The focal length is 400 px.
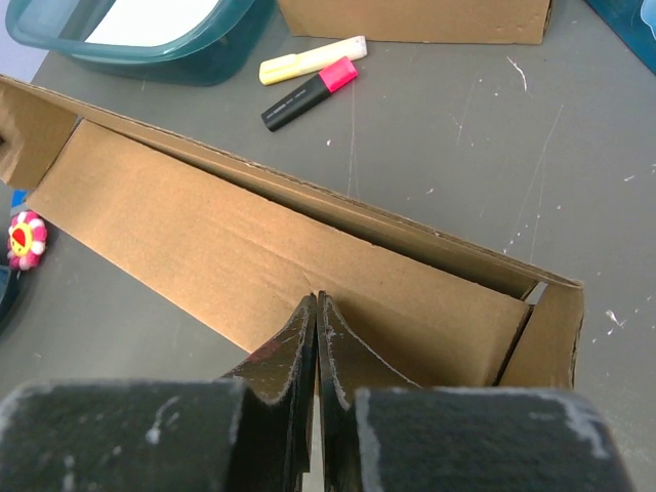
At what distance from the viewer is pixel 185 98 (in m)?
0.477

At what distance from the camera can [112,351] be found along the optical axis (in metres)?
0.395

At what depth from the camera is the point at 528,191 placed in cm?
31.7

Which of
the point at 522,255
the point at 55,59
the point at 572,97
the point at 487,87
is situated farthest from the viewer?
the point at 55,59

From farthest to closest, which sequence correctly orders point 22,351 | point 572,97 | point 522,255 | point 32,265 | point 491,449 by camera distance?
1. point 32,265
2. point 22,351
3. point 572,97
4. point 522,255
5. point 491,449

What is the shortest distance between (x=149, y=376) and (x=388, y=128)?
323 mm

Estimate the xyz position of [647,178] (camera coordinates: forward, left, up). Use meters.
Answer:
(0.292, -0.235, 0.052)

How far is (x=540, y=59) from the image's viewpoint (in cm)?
34.9

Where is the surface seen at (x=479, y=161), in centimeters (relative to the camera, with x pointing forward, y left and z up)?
(33.8, -12.8, 7.4)

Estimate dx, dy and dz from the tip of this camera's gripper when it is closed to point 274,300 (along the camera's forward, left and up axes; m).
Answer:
(0.008, 0.017, 0.000)

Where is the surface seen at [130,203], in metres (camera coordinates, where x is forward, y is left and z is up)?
(0.199, 0.098, 0.023)

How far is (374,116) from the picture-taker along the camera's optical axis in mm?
385

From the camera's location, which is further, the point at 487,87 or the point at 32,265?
the point at 32,265

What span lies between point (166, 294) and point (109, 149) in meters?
0.099

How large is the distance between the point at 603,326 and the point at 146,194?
29.9 centimetres

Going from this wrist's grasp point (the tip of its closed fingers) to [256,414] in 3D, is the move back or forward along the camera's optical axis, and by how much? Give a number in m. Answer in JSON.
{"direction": "back", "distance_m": 0.112}

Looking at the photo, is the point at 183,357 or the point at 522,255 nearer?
the point at 522,255

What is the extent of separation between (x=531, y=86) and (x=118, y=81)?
19.62 inches

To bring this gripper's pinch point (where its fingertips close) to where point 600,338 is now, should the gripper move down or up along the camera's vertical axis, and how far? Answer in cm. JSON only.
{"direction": "down", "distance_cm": 4.1}

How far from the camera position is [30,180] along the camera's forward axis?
8.63 inches

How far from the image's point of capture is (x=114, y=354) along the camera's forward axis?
1.290ft

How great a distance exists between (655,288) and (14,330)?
605 mm

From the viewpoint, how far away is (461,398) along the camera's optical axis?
0.033 metres

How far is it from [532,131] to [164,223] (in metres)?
0.298

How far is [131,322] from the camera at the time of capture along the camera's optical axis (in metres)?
0.399

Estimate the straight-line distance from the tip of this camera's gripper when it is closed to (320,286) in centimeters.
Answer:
0.8

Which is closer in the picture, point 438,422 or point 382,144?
point 438,422
